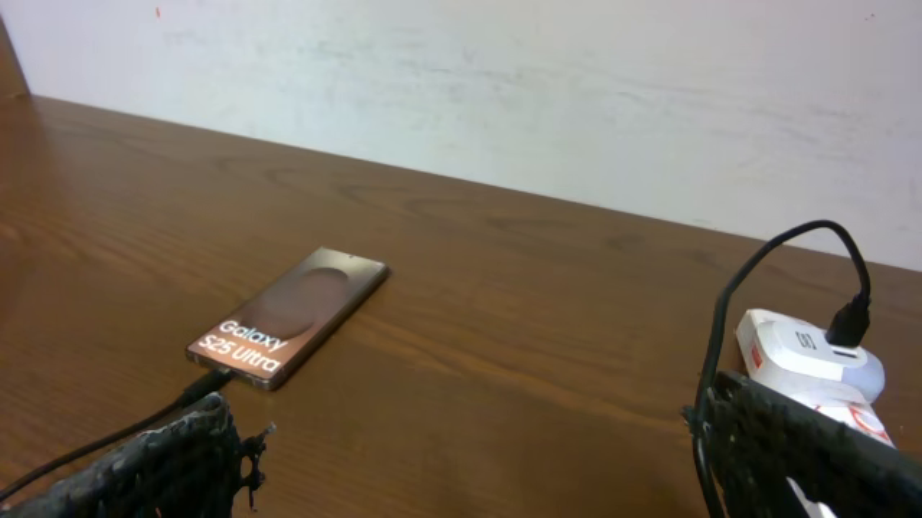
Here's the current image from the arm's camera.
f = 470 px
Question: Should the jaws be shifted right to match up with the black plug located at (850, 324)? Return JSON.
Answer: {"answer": true}

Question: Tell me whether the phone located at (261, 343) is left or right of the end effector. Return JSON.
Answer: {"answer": "left"}

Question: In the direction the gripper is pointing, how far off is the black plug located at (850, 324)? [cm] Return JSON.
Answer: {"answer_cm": 17.6}

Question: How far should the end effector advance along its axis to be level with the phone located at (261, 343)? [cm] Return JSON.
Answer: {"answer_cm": 20.4}

